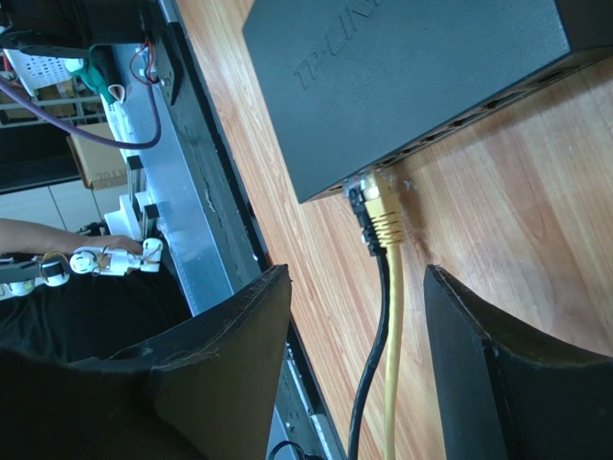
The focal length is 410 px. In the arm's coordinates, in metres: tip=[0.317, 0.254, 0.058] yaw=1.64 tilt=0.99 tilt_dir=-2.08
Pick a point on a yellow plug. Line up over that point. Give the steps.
Yellow plug: pixel (384, 213)
Going straight down, the gripper lands at: (441, 241)
Gap right in the image: about -0.016 m
Gap up in the image: about 0.012 m
Image right, in the arm's axes = (cos(yaw), sin(yaw)) = (cos(1.64), sin(1.64)) = (-0.069, 0.998)
Image up, in the arm's axes = (-sin(yaw), cos(yaw)) = (-0.998, -0.069)
Move = gap right * image right + gap up * image up = -0.016 * (-0.069, 0.998) + 0.012 * (-0.998, -0.069) = (-0.011, -0.017) m
Goal = tip + move = (0.317, 0.254) + (-0.011, -0.017) = (0.306, 0.237) m
Length of the move = sqrt((-0.011)^2 + (-0.017)^2) = 0.02025 m
Lined up before moving (within 0.02 m)? 0.02025 >= 0.02, so no
